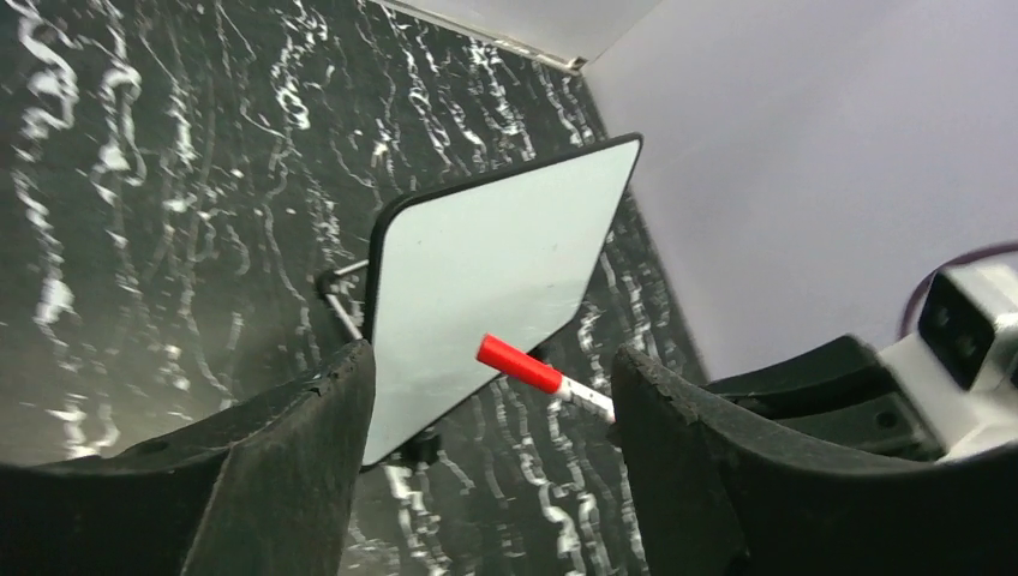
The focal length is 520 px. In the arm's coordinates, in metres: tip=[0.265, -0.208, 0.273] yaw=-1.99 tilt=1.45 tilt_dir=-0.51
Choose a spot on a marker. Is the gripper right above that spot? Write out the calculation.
Marker: pixel (510, 360)
Spot straight below the gripper: (247, 488)
Offset right in the picture ≈ 0.047 m
Offset up in the picture ≈ 0.027 m
Picture right, in the arm's axes = (cos(yaw), sin(yaw)) = (cos(-1.99), sin(-1.99)) = (-0.407, -0.913)
Picture up, in the arm's axes = (-sin(yaw), cos(yaw)) = (0.913, -0.407)
Move = offset right · picture right + offset up · picture up = 0.047 · (-0.407, -0.913) + 0.027 · (0.913, -0.407) = (0.006, -0.054) m
Goal = tip + move = (0.265, -0.208) + (0.006, -0.054) = (0.271, -0.262) m
Length of the move = √(0.006² + (-0.054)²) = 0.054 m
Lined up (within 0.02 m)? 0.054 ≥ 0.02, so no
